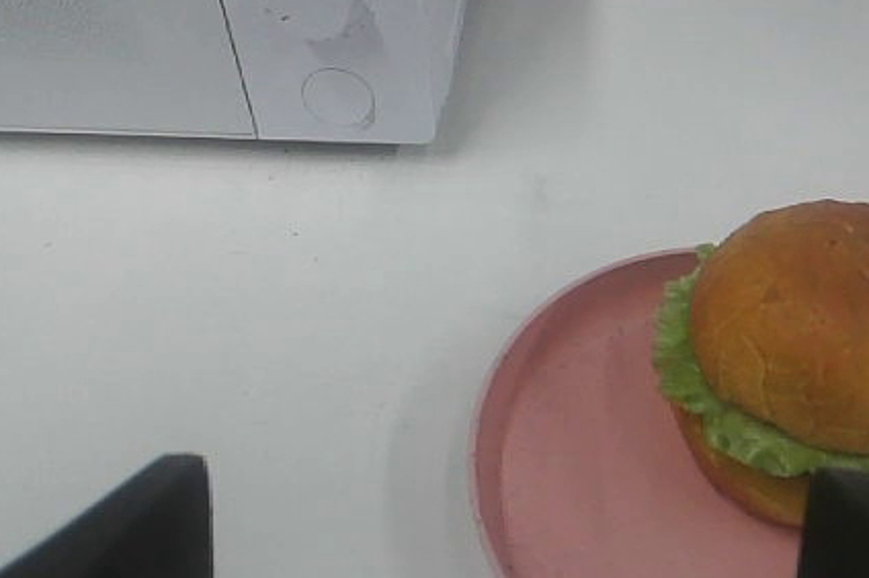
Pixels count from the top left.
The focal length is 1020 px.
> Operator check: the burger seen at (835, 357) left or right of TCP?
right
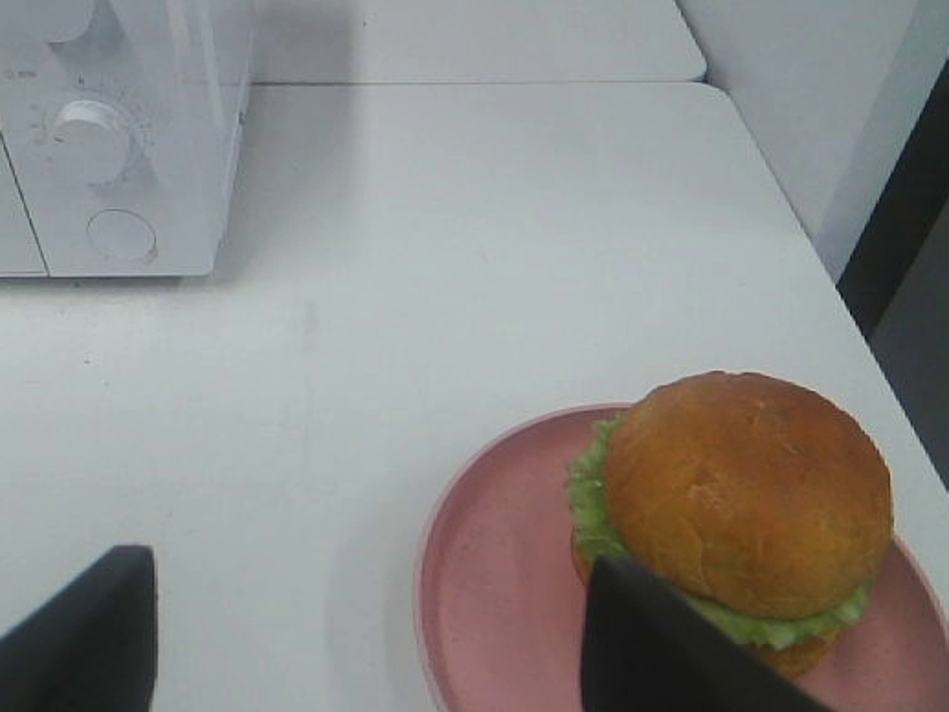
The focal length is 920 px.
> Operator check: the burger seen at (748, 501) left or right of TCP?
right
